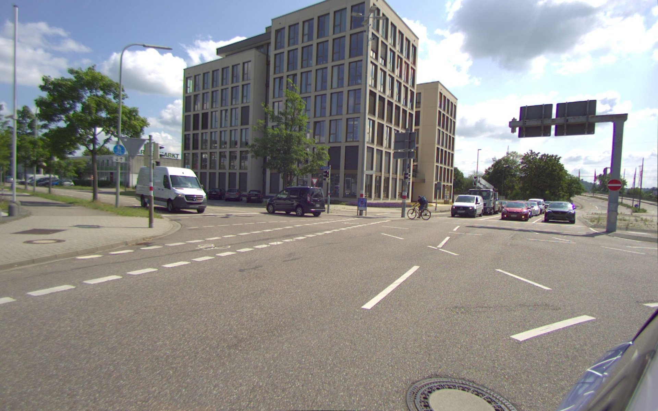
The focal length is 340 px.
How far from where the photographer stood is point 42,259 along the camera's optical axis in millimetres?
6586

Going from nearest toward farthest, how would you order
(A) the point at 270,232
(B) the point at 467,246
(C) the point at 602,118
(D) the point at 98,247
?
(D) the point at 98,247 < (B) the point at 467,246 < (A) the point at 270,232 < (C) the point at 602,118

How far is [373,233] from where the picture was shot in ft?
41.7

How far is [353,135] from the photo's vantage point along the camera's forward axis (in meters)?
44.0

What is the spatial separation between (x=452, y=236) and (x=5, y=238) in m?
13.2

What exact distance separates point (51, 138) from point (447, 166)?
6850 cm

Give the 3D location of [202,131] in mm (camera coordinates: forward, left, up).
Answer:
(62069, 22286, 12380)

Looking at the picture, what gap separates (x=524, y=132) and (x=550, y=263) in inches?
594

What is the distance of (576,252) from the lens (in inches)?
379

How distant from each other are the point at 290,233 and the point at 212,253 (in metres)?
4.16

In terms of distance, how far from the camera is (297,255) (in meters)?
7.89

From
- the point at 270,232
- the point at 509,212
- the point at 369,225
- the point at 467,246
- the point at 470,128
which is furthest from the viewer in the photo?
the point at 470,128

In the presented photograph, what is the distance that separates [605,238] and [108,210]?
2217 centimetres

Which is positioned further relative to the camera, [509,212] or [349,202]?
[349,202]

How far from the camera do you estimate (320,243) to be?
994 cm

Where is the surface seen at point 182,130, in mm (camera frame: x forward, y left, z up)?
(65608, 27360, 13209)

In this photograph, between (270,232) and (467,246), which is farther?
(270,232)

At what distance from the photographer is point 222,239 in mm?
10098

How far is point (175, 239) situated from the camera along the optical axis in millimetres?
9795

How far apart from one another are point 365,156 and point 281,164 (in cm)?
1355

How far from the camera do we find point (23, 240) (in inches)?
322

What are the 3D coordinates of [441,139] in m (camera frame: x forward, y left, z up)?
(68.53, -23.50, 11.99)
